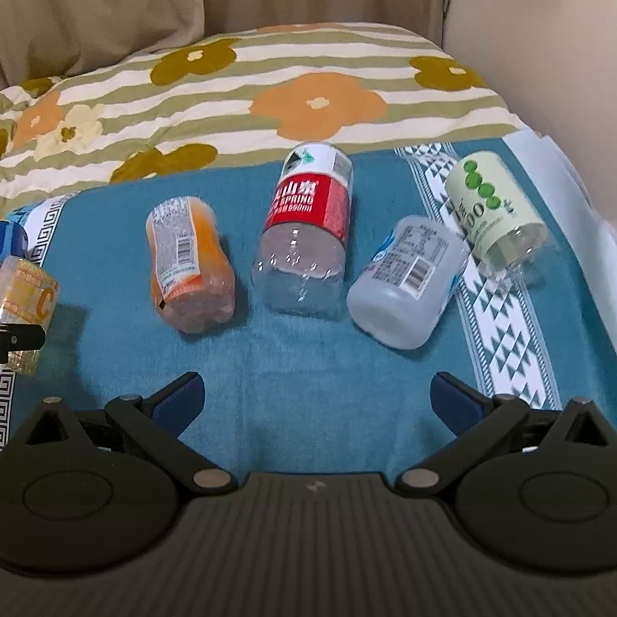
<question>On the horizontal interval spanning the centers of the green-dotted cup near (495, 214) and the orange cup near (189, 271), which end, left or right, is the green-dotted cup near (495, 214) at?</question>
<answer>right</answer>
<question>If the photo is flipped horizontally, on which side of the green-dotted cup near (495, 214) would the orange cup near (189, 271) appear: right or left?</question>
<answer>right</answer>
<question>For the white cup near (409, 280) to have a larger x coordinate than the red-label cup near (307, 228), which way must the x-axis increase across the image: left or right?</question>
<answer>right</answer>
